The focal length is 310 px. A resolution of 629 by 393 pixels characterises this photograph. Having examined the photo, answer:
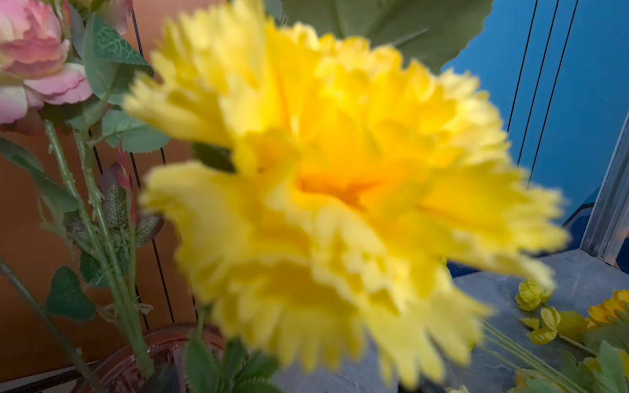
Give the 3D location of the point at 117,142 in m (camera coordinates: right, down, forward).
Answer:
(-0.112, -0.029, 0.168)

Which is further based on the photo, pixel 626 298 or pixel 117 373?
pixel 626 298

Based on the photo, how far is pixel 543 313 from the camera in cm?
42.7

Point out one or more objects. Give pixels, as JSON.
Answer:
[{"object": "ribbed pink-to-smoky glass vase", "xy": [106, 373]}, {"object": "yellow pompom carnation", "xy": [336, 190]}]

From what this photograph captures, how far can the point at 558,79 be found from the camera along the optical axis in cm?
51.8

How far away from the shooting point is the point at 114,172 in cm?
17.7

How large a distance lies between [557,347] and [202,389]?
20.45 inches

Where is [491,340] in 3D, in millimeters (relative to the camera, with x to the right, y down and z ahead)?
(247, 191, 455)

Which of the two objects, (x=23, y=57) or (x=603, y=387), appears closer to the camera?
(x=23, y=57)

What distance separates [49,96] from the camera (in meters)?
0.143

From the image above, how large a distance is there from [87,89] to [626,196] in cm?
83.5

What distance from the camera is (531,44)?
0.479 metres

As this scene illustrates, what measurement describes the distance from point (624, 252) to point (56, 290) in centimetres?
88.7

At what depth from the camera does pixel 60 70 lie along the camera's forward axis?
14.5 cm

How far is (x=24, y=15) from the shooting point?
5.46 inches

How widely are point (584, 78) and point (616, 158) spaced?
0.610 ft

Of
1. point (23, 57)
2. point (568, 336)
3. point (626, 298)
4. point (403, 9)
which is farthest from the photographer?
point (568, 336)

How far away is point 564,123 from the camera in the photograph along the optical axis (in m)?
0.556
